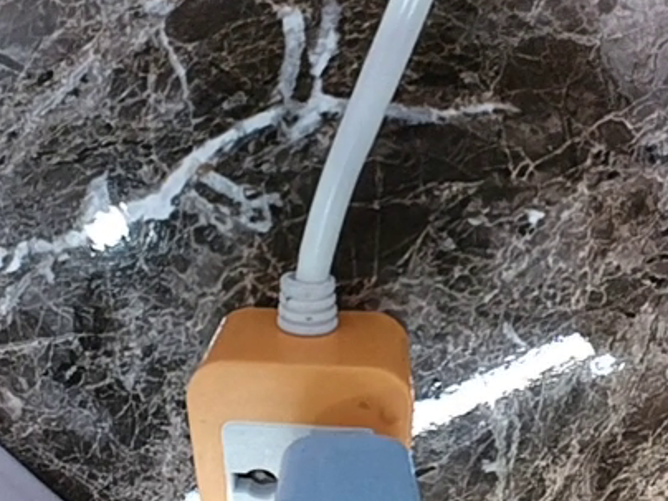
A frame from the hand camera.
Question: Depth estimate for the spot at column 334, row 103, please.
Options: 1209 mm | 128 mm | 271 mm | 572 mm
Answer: 128 mm

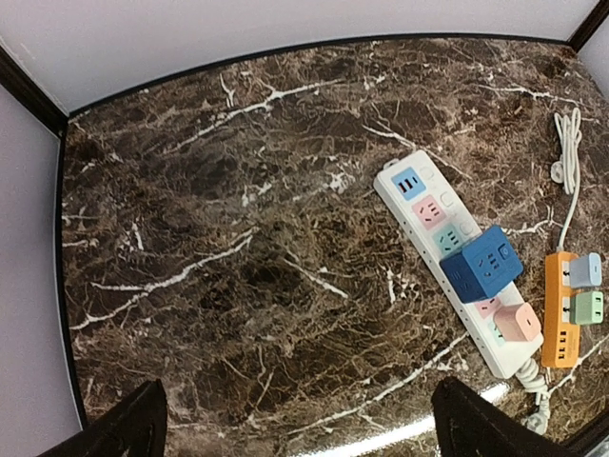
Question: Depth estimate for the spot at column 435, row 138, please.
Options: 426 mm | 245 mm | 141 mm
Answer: 426 mm

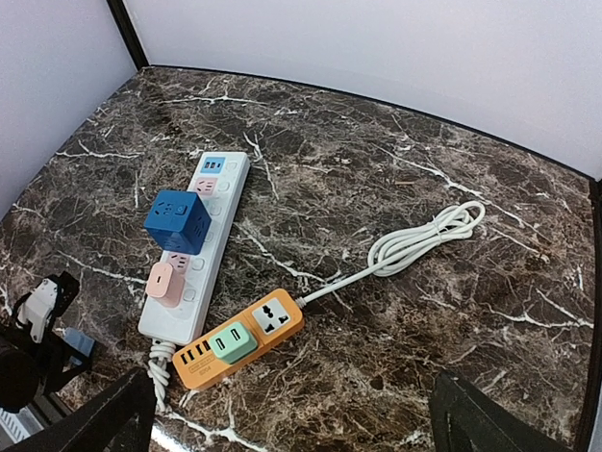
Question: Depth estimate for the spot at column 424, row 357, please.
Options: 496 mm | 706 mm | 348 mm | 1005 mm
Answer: 348 mm

